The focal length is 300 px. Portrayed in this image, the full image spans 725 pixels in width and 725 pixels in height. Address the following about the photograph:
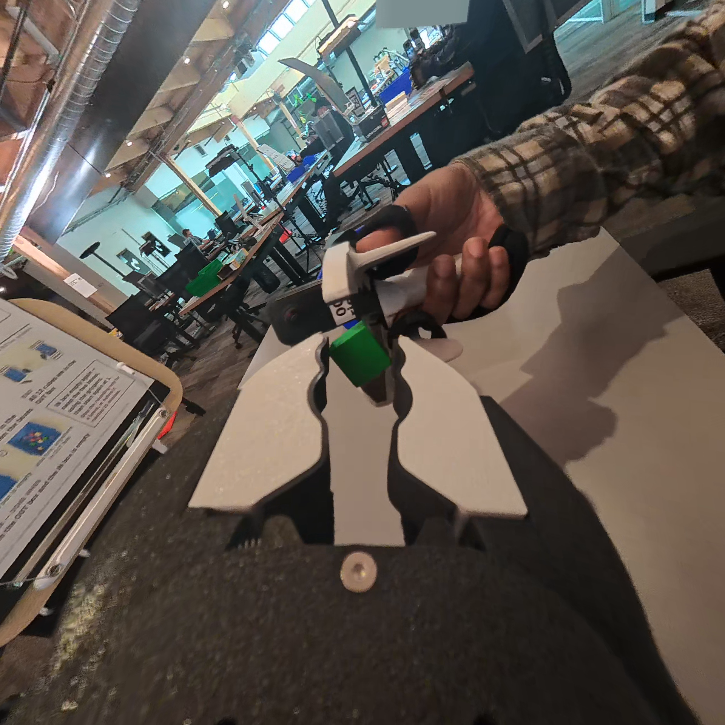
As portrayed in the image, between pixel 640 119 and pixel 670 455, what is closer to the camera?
pixel 670 455

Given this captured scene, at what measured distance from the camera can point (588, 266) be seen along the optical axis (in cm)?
37.2

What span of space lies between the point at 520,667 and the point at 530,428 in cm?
28.3

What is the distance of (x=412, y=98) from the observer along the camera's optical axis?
1679 millimetres

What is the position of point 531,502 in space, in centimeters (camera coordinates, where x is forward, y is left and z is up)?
(6.4, -3.6, -3.0)

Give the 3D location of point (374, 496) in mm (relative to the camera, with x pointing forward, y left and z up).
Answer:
(336, -13, -148)

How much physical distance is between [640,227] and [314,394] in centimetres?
182.0

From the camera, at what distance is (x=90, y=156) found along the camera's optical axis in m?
4.232

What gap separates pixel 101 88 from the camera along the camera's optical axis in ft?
11.859

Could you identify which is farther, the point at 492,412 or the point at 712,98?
the point at 712,98

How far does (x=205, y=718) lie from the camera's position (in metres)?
0.036

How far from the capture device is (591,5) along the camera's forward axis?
141.11 inches

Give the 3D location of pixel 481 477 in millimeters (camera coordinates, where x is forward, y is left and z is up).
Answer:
(69, -27, -26)

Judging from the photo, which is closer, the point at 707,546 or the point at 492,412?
the point at 492,412

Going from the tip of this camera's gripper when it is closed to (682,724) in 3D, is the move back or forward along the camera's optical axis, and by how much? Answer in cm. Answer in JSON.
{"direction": "back", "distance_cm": 10.4}

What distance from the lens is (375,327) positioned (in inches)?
7.73

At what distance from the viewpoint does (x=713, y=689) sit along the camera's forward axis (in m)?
0.153

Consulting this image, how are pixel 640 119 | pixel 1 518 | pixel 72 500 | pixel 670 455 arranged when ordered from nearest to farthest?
1. pixel 670 455
2. pixel 640 119
3. pixel 1 518
4. pixel 72 500

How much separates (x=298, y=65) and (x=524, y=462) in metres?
2.473

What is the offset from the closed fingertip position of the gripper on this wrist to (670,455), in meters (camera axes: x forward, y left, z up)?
(0.074, -0.222, -0.076)

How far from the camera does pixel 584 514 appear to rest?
2.46 inches

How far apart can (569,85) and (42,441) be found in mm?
2449

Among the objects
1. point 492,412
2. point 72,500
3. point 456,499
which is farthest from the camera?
point 72,500

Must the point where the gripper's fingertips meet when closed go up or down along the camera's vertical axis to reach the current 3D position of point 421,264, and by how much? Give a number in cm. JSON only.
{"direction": "up", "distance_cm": 6.3}

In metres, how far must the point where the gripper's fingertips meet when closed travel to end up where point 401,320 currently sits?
0.069

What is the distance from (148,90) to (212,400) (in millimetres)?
3872

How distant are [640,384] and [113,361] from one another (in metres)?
0.612
